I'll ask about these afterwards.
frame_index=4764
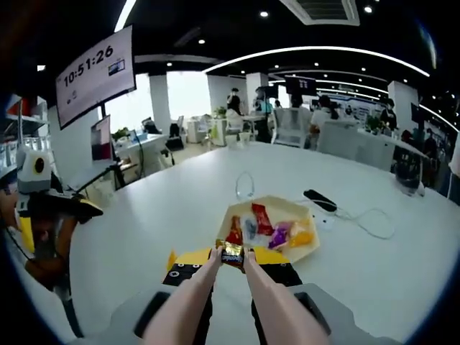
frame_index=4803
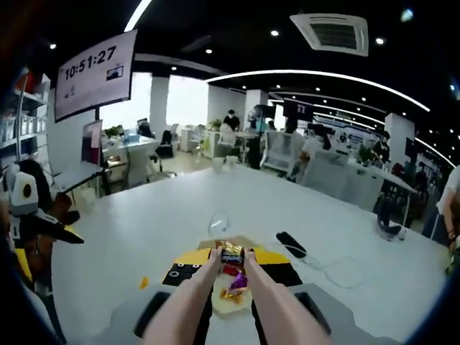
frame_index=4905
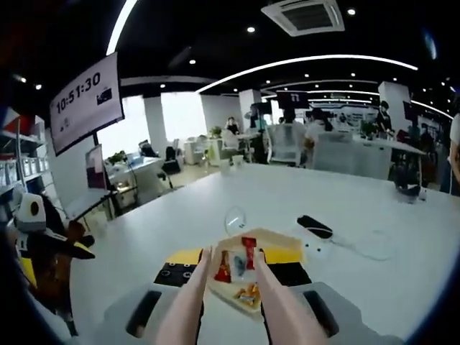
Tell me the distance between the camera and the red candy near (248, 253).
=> 313 mm
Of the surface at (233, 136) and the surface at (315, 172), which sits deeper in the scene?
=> the surface at (233, 136)
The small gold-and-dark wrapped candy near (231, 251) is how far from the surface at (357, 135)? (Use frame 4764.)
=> 990 mm
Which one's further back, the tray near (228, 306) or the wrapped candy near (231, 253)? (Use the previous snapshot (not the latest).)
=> the tray
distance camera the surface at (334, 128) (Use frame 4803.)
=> 4715 mm
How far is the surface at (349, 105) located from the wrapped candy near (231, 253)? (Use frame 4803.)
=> 6662 mm
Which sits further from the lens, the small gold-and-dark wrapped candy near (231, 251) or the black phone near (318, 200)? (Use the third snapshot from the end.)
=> the black phone
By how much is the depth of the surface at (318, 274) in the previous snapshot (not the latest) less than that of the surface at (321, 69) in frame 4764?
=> 3260 mm
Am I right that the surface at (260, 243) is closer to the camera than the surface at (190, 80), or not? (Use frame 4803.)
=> yes
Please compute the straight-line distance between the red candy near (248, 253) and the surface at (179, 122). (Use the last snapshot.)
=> 5258 mm
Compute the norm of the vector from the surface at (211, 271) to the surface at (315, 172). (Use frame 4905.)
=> 732 mm
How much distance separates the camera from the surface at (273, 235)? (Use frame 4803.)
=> 450 mm
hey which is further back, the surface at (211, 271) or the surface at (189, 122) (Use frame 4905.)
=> the surface at (189, 122)
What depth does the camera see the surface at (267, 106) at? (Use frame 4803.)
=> 3456 mm
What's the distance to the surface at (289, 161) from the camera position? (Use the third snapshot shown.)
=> 1927 mm
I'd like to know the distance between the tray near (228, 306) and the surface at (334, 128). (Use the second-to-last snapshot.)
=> 6383 mm
